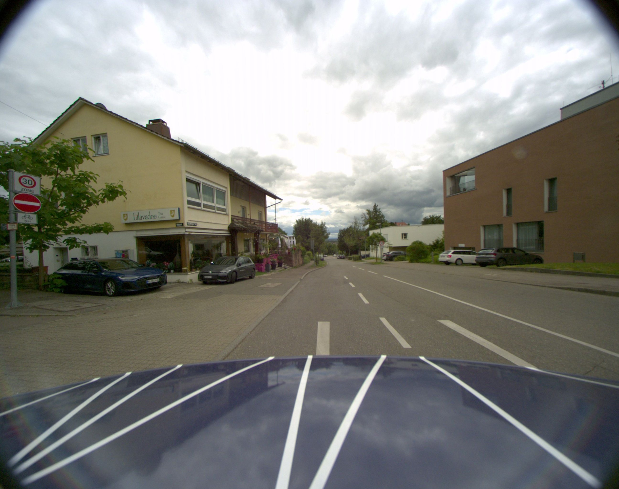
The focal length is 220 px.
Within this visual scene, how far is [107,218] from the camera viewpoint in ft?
39.3

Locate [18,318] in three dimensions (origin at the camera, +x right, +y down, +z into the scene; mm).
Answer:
(-7664, 1889, 5708)

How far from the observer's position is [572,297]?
710 cm

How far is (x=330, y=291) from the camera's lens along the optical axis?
911cm

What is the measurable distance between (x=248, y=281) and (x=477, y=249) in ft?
78.0

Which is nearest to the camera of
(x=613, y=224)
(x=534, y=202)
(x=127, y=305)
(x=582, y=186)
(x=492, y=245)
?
(x=127, y=305)

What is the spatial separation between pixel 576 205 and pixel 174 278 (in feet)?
87.5

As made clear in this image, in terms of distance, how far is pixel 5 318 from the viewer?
5.71 metres

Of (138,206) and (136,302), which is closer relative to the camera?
(136,302)

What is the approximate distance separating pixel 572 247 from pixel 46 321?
27612mm

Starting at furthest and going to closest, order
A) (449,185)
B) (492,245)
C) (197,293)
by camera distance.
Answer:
1. (449,185)
2. (492,245)
3. (197,293)

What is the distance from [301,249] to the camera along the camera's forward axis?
37.7 meters

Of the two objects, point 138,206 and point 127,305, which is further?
point 138,206

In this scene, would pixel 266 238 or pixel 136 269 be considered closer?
pixel 136 269

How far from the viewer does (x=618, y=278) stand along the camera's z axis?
8664 mm

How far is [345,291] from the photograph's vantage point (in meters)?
9.09

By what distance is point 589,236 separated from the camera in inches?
583

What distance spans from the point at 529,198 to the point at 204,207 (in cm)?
2533

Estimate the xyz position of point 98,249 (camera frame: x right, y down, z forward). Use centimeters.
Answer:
(-1190, 17, 1222)

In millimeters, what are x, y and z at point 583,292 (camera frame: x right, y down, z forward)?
(9195, 1529, 7328)

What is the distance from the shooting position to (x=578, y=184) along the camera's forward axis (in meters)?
15.2

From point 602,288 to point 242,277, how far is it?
14.9 meters

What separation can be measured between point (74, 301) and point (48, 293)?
2023mm
